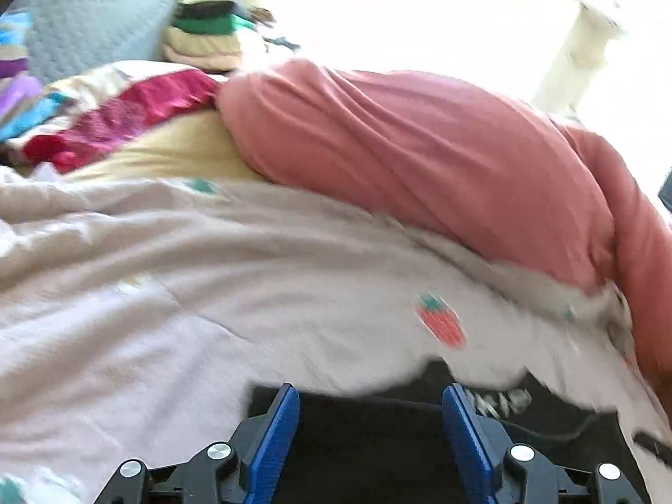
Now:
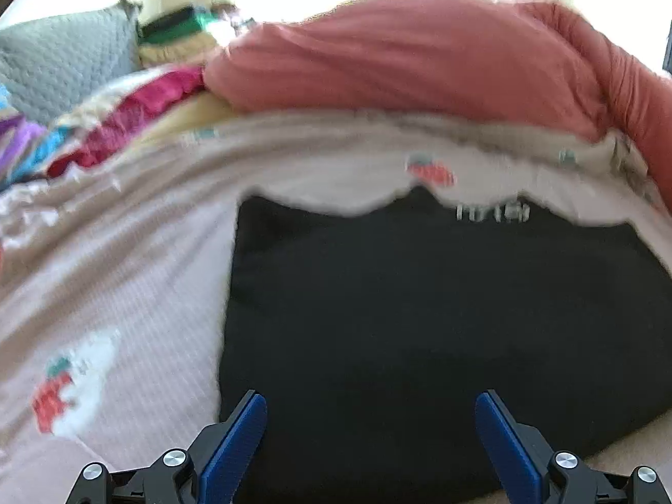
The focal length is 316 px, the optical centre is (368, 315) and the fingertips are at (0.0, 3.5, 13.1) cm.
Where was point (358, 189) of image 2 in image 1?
[369, 340]
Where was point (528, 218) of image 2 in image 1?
[529, 406]
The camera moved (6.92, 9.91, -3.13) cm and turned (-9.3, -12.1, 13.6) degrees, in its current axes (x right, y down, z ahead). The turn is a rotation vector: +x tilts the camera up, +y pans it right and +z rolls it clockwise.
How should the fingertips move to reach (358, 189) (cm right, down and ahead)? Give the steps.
In image 1: (369, 340)
Lens distortion: too large to triangulate
Depth by eye ≈ 30.6 cm
Right of the camera ≈ -1.0 cm
Down from the camera ≈ -13.0 cm
Offset = (right, down, depth) - fingertips = (-1.0, -13.0, 30.6) - (0.0, 3.5, 13.1) = (-1.0, -16.5, 17.5) cm
Is that point where the fingertips would close? no
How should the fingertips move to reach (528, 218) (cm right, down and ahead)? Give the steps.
In image 1: (529, 406)
Lens distortion: large, but it mostly cancels out here
Without the rotation = (529, 406) rotated by (9.3, 12.1, -13.6) degrees = (632, 309)
Shift in x = 632 - 528 = 104 px
Pixels from centre = 632 - 368 = 264 px
Depth = (focal length × move right - pixels from centre × move ahead) / shift = (316 × 6.92 - 264 × (-3.13)) / 104 = (2186.72 - (-826.32)) / 104 = 3013.04 / 104 = 29.0 cm
Right of the camera ≈ 16.8 cm
Down from the camera ≈ -10.2 cm
Offset = (right, down, depth) - fingertips = (16.8, -10.2, 29.0) - (0.0, 3.5, 13.1) = (16.8, -13.7, 15.9) cm
Is that point where the fingertips would close? no
